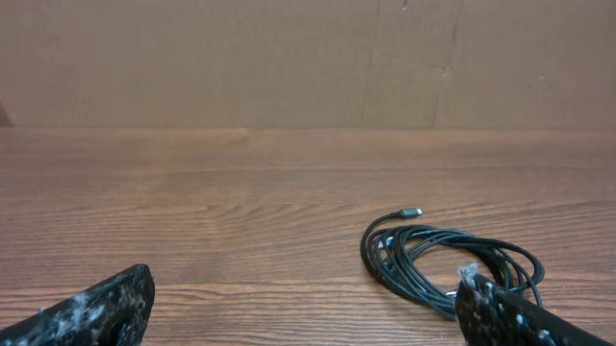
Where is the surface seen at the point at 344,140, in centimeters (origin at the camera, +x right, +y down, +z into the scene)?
(6.4, -6.0, 56.9)

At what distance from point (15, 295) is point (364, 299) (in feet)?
1.013

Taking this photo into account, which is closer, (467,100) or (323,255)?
(323,255)

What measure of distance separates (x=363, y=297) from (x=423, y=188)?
214 millimetres

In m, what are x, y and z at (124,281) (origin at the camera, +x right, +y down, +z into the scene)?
(-0.048, 0.028, 0.080)

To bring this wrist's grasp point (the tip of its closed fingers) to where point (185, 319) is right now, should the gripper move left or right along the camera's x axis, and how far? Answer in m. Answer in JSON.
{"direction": "left", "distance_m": 0.102}

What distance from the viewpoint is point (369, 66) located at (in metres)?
0.570

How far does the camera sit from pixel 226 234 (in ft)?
1.145

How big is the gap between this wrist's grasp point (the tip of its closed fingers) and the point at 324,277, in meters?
0.218

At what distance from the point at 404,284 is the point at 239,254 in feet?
0.542

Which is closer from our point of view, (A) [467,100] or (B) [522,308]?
(B) [522,308]

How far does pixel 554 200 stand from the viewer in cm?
42.4

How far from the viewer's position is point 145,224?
36.0 cm

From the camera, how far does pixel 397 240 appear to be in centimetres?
32.9

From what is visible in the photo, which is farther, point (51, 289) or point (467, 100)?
point (467, 100)

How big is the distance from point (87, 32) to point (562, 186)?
0.785 meters

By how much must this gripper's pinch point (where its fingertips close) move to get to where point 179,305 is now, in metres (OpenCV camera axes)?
(-0.111, 0.081, 0.175)

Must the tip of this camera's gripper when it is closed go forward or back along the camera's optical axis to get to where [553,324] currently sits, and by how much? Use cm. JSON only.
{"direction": "back", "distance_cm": 3.3}

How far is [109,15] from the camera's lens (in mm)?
501

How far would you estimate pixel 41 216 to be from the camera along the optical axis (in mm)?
366

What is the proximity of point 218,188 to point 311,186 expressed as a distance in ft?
0.419

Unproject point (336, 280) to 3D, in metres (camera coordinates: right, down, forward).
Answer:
(0.027, 0.102, 0.299)

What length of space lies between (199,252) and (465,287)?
28.7 cm

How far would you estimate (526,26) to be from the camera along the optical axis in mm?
554

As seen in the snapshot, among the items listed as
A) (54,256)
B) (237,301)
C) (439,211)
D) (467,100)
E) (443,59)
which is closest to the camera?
(237,301)

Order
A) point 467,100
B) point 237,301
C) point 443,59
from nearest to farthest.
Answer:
point 237,301 → point 443,59 → point 467,100

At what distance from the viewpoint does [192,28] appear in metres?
0.518
